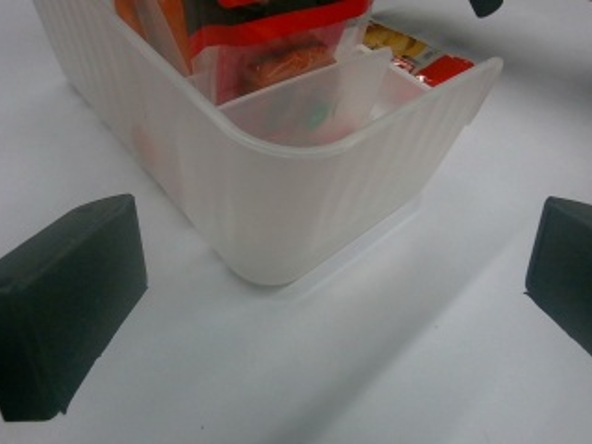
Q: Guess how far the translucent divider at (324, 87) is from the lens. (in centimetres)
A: Looks like 20.0 centimetres.
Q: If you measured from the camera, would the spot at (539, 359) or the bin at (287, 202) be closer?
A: That's the bin at (287, 202).
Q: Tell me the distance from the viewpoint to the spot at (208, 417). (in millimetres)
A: The depth is 148 millimetres.
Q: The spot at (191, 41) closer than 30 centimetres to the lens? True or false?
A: true
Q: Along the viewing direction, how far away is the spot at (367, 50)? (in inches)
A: Roughly 9.3 inches from the viewpoint.
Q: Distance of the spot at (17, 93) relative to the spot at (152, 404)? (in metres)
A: Somewhere around 0.220 metres.
